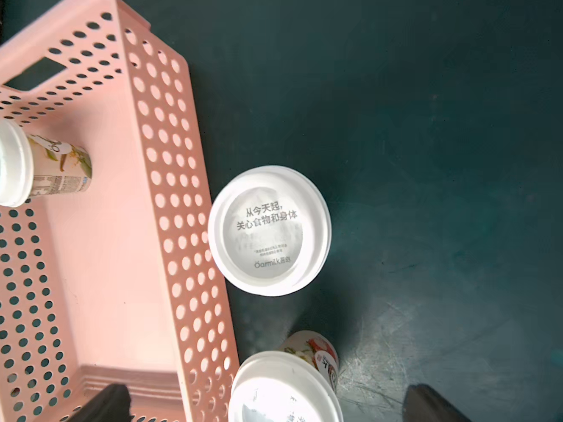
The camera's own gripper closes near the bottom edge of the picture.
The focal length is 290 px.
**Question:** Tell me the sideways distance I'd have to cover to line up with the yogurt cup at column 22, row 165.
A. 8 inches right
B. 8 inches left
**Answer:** B

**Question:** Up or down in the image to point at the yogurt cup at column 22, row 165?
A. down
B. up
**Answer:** B

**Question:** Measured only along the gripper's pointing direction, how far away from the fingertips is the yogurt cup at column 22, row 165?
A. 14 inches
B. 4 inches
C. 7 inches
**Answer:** C

